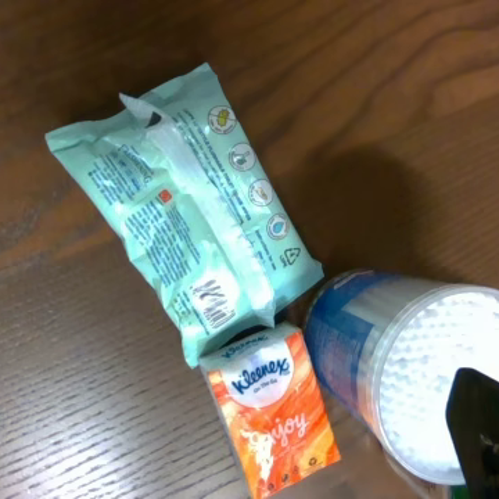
Using column numbers that increase to the right, is the column of the mint wipes pack at [160, 161] the bigger number compared with the orange Kleenex pack at [259, 369]?
[A] yes
[B] no
Answer: [B] no
In a top-to-bottom list of what's in the photo, would the mint wipes pack at [160, 161] be placed ahead of the barcode?
[A] no
[B] yes
Answer: [B] yes
Reading the image from its top edge downward, does the barcode come after the mint wipes pack at [160, 161]?
[A] no
[B] yes
Answer: [B] yes
Turn the photo upside down with a half-turn. Is the mint wipes pack at [160, 161] then to the right or left of the orange Kleenex pack at [259, 369]?
[A] right
[B] left
Answer: [A] right
